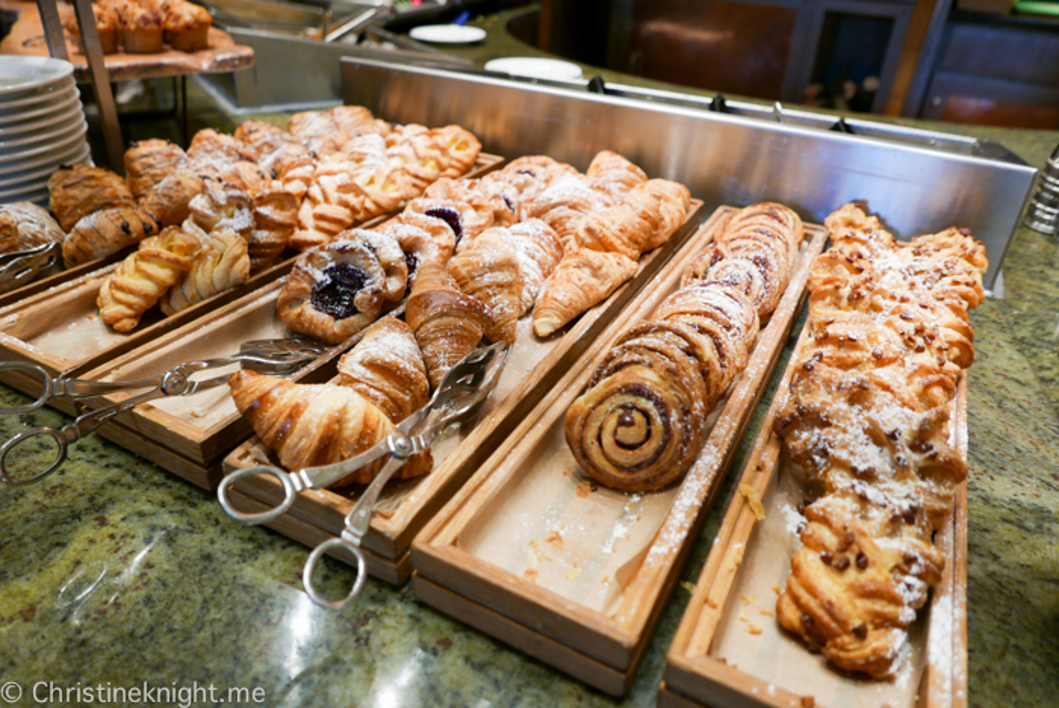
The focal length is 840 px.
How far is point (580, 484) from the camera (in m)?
0.612
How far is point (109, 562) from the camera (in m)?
0.557
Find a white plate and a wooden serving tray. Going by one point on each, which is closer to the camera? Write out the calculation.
White plate: pixel (536, 68), depth ≈ 147.5 cm
Wooden serving tray: pixel (584, 530), depth ≈ 58.0 cm
Depths: 58.0 < 147.5
Answer: wooden serving tray
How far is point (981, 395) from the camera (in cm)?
75.8
